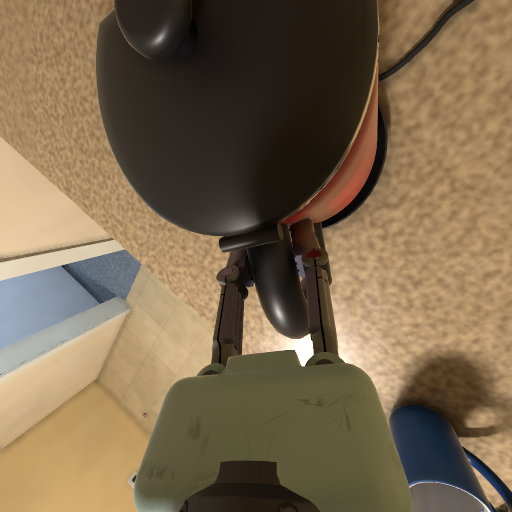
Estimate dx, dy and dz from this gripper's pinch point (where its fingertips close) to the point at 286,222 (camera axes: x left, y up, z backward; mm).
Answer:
(-5, 13, 18)

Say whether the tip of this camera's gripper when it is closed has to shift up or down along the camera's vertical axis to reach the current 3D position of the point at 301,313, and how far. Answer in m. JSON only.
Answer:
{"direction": "down", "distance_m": 0.032}

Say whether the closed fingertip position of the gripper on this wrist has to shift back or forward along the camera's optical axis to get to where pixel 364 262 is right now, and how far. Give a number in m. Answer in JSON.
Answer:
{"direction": "forward", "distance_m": 0.161}

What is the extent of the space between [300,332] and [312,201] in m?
0.069

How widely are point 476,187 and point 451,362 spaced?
210 millimetres

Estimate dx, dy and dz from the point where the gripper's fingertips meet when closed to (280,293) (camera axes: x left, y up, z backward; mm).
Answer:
(-2, -21, 20)

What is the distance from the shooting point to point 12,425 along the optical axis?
160.3 cm

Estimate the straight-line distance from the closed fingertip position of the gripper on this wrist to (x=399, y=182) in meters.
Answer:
0.214

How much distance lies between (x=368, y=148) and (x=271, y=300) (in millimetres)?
99

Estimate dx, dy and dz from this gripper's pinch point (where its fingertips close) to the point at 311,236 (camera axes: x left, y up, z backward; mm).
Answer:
(-18, 7, 14)

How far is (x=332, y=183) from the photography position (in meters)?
0.097

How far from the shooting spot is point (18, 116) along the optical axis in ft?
1.493

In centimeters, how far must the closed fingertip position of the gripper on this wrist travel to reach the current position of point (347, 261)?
20.2

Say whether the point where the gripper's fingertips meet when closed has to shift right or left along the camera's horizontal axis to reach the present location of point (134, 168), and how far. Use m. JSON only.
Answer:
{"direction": "left", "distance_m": 0.066}

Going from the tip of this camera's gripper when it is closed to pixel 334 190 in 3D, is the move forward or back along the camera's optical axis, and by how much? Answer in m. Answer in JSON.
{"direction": "back", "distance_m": 0.019}

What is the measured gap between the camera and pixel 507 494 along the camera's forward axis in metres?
0.246

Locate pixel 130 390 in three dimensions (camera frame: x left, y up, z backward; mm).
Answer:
(1205, -1291, -2174)

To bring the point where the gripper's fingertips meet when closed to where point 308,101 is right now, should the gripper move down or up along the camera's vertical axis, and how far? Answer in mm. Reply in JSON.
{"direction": "up", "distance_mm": 46}

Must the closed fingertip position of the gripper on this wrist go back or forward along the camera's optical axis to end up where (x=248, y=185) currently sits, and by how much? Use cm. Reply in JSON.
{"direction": "back", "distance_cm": 4.3}

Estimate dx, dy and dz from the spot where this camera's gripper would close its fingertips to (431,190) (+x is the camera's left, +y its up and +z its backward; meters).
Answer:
(-0.182, 0.069, -0.119)
